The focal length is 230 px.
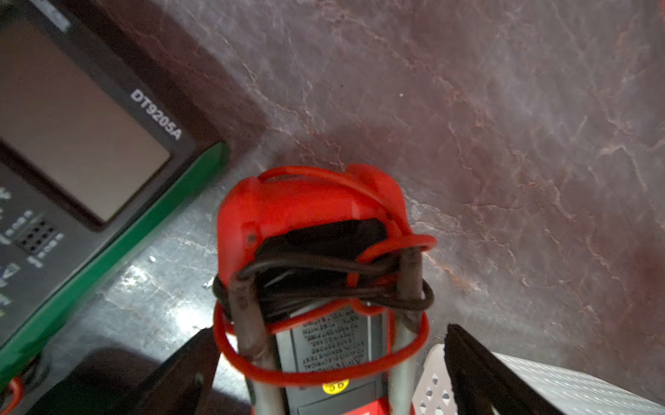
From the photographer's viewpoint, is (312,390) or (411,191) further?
(411,191)

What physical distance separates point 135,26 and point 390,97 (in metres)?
0.128

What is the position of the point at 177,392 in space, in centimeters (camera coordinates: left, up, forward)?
(4.7, -5.4, 7.2)

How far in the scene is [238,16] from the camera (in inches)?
4.43

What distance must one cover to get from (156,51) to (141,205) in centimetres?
6.9

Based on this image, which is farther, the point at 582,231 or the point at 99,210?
the point at 582,231

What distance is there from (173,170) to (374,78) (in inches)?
4.38

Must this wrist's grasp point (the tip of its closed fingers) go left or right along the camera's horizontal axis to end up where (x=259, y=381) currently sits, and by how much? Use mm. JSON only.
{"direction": "left", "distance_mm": 21}

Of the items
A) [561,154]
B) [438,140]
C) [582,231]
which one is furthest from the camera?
[582,231]

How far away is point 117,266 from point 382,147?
0.141 m

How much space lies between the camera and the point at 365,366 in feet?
0.244

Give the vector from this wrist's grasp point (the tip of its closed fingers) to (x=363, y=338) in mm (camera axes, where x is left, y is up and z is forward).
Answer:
(-14, -2, 4)

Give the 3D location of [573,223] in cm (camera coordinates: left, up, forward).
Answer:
(-20.3, -1.4, 19.5)

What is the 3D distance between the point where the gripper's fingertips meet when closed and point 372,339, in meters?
0.019

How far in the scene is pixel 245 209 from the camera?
0.076 m

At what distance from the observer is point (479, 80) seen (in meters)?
0.151

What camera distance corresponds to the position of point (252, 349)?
2.89 inches

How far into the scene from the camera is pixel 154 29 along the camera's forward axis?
0.106 meters

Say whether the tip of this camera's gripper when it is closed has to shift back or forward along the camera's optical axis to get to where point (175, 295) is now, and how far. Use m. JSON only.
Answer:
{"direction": "forward", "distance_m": 0.032}

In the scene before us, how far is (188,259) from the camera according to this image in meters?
0.126

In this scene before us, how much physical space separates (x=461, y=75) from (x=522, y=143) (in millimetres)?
69

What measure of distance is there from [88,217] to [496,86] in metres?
0.226

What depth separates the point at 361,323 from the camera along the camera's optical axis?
9.7cm

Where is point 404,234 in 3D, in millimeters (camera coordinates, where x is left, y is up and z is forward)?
(-26, -9, 81)

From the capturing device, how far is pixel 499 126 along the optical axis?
16.0 cm

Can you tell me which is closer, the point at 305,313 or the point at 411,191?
the point at 305,313

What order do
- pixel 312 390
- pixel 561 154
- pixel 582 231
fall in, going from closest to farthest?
pixel 312 390 → pixel 561 154 → pixel 582 231
